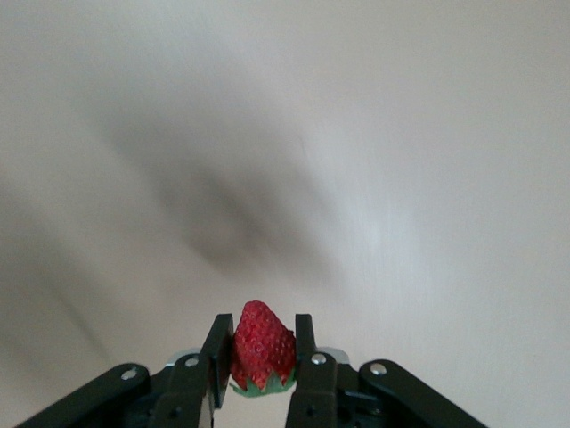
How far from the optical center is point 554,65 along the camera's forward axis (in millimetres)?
228

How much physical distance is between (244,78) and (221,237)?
0.363 ft

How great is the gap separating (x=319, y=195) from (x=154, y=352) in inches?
6.51

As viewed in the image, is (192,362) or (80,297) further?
(80,297)

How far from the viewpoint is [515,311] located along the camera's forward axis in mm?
241

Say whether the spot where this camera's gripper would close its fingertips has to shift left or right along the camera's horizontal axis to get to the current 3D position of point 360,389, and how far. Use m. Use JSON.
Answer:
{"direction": "right", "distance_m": 0.034}

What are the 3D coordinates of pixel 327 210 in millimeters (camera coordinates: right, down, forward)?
(28, -3, 240)

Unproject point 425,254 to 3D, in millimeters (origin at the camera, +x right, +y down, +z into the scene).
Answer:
(96, 27, 240)

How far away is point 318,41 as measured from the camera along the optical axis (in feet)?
0.759

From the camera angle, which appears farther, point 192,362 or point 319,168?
point 319,168

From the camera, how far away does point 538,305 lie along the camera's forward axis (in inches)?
9.44

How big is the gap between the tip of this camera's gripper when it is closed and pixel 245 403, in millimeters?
120

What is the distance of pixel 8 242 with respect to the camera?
24.5 cm

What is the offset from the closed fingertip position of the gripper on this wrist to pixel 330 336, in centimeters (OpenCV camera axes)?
(4.2, 2.7, 8.3)

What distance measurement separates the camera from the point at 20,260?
0.806 ft

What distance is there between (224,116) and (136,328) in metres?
0.165

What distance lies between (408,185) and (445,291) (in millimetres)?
80

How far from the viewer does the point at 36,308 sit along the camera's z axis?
0.814 ft

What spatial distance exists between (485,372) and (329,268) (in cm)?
13.6

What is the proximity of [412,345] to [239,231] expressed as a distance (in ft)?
0.487

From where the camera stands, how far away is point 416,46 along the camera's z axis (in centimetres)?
22.9

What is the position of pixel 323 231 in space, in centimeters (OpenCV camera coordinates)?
(2.5, 1.1, 24.1)

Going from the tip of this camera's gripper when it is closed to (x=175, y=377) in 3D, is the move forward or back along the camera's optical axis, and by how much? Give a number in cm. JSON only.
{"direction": "back", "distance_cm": 5.4}

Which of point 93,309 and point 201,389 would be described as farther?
point 93,309

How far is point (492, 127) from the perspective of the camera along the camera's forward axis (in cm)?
23.1
